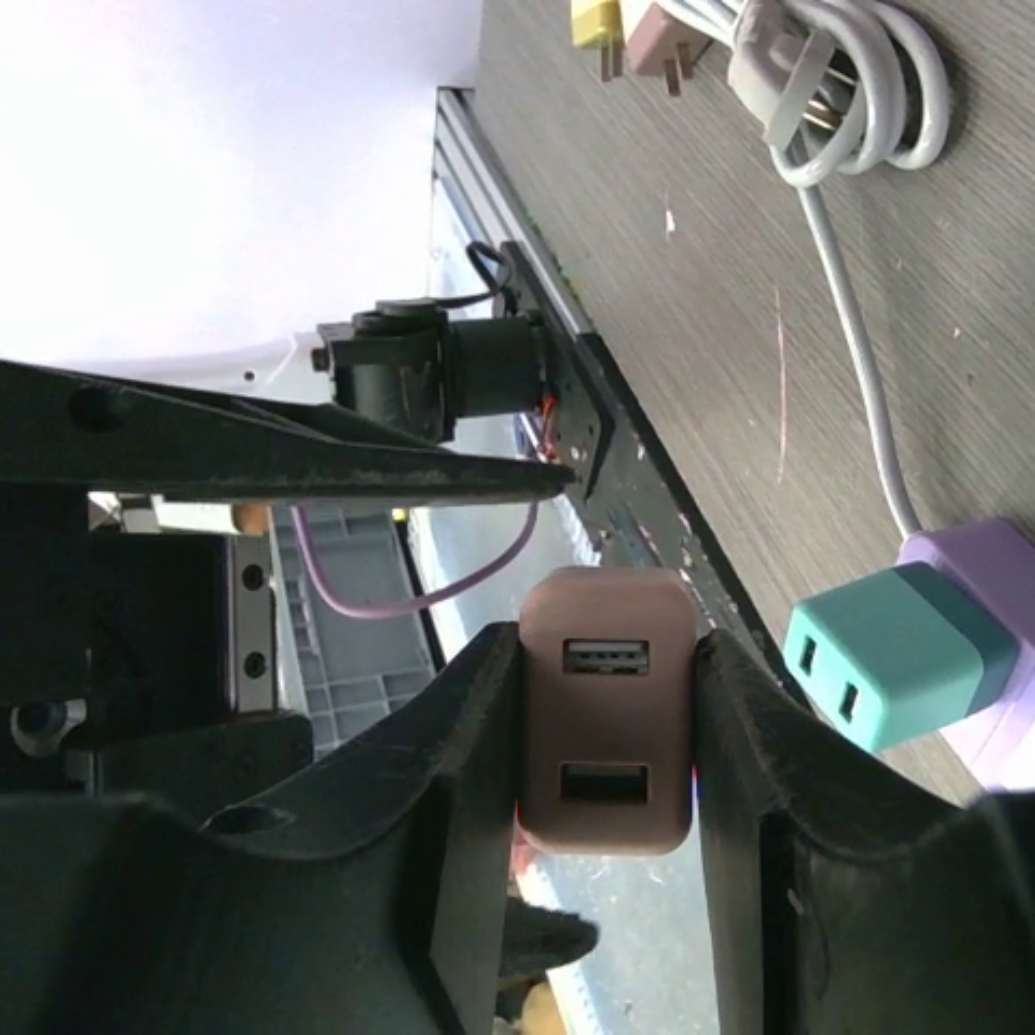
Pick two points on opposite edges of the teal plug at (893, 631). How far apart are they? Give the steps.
Physical size ≈ 4.3 cm
Edges: (872, 574), (931, 729)
Size in the image = √((931 − 872)² + (729 − 574)²) = 166 px
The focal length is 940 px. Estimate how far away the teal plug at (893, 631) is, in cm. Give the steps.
Distance from the camera = focal length × physical size ÷ size in the image = 940 × 4.3 ÷ 166 = 24.3 cm
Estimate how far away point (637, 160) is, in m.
0.468
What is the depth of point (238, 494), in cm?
16.0
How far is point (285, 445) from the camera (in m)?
0.160
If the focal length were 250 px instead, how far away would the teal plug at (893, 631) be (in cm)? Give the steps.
Distance from the camera = focal length × physical size ÷ size in the image = 250 × 4.3 ÷ 166 = 6.5 cm
